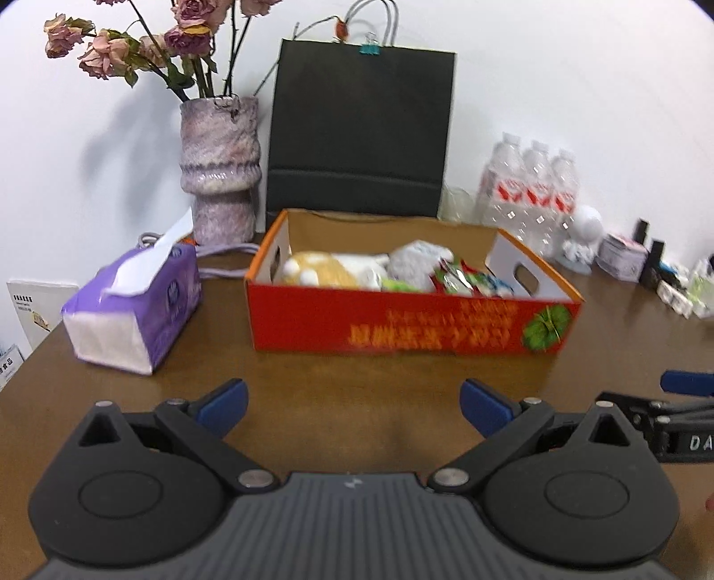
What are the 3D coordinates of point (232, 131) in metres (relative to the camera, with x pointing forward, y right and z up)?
(0.407, -0.173, 0.238)

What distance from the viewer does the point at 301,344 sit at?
0.954 ft

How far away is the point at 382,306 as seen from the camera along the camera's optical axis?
271mm

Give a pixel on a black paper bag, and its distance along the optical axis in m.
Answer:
(362, 130), 0.420 m

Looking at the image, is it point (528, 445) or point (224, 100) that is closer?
point (528, 445)

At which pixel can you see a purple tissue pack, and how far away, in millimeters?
[134, 308], 218 millimeters

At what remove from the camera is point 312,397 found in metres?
0.253

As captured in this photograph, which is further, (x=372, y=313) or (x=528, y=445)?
(x=372, y=313)

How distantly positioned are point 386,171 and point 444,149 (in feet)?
0.290

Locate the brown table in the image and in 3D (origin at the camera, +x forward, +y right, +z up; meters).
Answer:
(357, 379), at (0.275, 0.002, -0.067)

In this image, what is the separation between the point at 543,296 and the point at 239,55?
1.974 feet

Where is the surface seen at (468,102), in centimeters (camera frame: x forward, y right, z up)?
(48.4, 19.8, 34.3)

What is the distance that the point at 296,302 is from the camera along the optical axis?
0.876ft

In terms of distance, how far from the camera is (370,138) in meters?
0.425

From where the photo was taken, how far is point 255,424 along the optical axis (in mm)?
223

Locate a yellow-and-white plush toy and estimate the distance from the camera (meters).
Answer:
(330, 270), 0.294 meters

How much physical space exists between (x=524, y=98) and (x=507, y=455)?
63.4cm

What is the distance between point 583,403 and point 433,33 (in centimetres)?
58.3

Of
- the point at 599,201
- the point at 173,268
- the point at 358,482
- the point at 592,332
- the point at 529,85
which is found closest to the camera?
the point at 358,482

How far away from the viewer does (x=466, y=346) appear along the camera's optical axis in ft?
0.986

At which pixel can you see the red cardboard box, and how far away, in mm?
(411, 326), 284 mm

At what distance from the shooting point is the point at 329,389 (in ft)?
0.858
